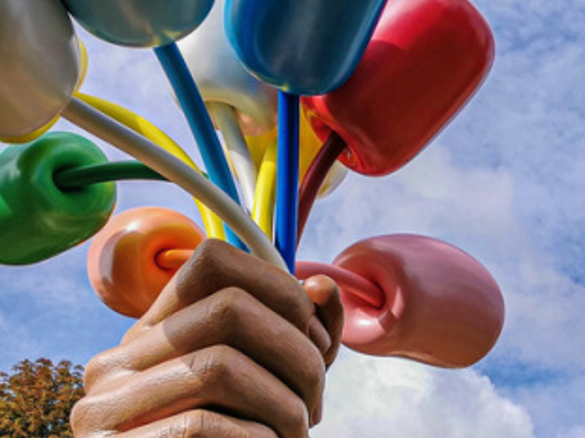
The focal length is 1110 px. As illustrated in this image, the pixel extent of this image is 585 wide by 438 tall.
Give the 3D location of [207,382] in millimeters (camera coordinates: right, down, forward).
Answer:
(-309, 605, 4108)

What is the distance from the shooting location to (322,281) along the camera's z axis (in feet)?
15.8

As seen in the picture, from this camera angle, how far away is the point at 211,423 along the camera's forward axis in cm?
401

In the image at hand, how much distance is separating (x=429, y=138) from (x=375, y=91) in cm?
44

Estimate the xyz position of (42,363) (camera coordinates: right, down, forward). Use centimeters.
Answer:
(-446, 262, 2034)

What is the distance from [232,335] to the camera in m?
4.24

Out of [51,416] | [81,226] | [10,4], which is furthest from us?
[51,416]

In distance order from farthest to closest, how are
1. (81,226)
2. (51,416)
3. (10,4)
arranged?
(51,416)
(81,226)
(10,4)

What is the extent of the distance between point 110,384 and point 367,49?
1981 millimetres

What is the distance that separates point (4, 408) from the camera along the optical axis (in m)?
19.7

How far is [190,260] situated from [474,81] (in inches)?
73.6

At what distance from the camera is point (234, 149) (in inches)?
218

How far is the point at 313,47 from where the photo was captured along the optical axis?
4.65 metres

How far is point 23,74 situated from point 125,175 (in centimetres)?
123

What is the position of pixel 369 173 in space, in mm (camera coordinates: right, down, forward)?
(393, -227, 5621)

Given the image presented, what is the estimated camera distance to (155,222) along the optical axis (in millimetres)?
5631

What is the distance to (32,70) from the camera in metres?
4.03

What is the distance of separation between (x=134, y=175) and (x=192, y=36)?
0.94m

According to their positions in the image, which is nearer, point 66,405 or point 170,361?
point 170,361

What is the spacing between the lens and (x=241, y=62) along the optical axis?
17.4ft

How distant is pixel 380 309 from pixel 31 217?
1.72 m

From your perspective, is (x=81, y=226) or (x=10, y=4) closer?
(x=10, y=4)

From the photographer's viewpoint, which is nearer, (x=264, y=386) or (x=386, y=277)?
(x=264, y=386)
